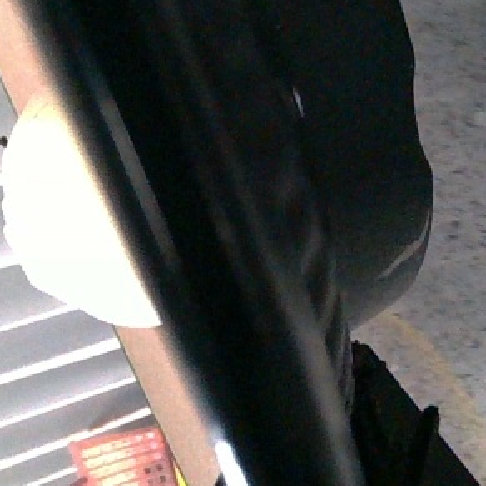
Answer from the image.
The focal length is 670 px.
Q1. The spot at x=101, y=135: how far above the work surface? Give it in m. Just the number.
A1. 0.099

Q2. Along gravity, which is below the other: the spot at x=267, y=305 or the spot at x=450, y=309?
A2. spot at x=450, y=309

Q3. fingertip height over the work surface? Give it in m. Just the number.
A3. 0.073

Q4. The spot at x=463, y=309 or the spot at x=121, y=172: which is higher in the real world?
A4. spot at x=121, y=172

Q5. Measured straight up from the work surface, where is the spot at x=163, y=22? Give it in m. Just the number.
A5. 0.093

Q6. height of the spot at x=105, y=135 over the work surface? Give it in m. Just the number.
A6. 0.099

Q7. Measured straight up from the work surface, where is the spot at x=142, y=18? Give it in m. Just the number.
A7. 0.095

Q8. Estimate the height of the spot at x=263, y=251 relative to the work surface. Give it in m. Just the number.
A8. 0.088

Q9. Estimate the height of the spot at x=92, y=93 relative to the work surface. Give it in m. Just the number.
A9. 0.099

